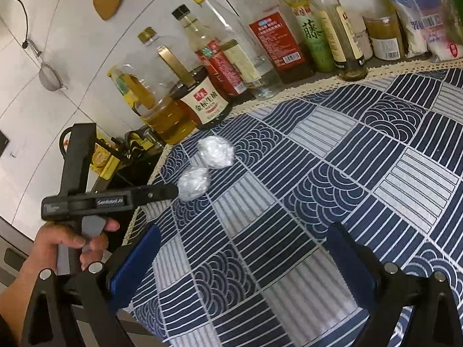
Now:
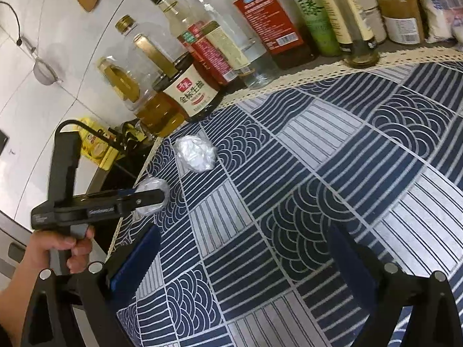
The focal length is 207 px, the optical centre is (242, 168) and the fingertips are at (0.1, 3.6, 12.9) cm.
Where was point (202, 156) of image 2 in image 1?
[224, 153]
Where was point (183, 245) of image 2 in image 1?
[209, 231]
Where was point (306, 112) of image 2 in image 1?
[311, 116]
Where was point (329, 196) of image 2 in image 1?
[337, 175]
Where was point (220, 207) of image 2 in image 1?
[243, 195]
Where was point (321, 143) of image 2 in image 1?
[325, 138]
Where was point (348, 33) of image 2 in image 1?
[343, 53]
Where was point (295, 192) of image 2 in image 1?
[310, 174]
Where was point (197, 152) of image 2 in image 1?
[220, 150]
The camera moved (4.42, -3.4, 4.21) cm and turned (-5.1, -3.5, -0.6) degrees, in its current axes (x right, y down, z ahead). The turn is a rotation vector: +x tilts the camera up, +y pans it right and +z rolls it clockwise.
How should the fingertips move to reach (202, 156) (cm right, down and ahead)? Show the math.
Match in image 1: (224, 153)
Lens distortion: small
Corrected for the turn = (224, 153) rotated by (5.1, 3.5, 0.6) degrees = (237, 134)
Shift in x = 237 - 202 = 35 px
Pixels from centre = 237 - 242 = -5 px
Depth = (focal length * move right - pixels from centre * move ahead) / shift = (207 * 4.42 - (-5) * 4.21) / 35 = (914.94 - (-21.05)) / 35 = 935.99 / 35 = 26.7 cm
Right of the camera = (x - centre x) * depth / focal length = (202 - 242) * 26.7 / 207 = -5.2 cm
Down from the camera = (y - centre y) * depth / focal length = (156 - 168) * 26.7 / 207 = -1.5 cm
From the fingertips = (right, down, depth) - fingertips = (-5.2, -1.5, 26.7) - (0.1, 3.6, 12.9) = (-5.3, -5.1, 13.8) cm
Between the fingers? no
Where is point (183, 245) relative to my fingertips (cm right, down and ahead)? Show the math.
Match in image 1: (209, 231)
Lens distortion: too large to triangulate
Estimated depth ≈ 23.5 cm
Right of the camera ≈ -7.2 cm
Down from the camera ≈ 9.5 cm
From the fingertips = (right, down, depth) - fingertips = (-7.2, 9.5, 23.5) - (0.1, 3.6, 12.9) = (-7.3, 5.9, 10.6) cm
Between the fingers? no
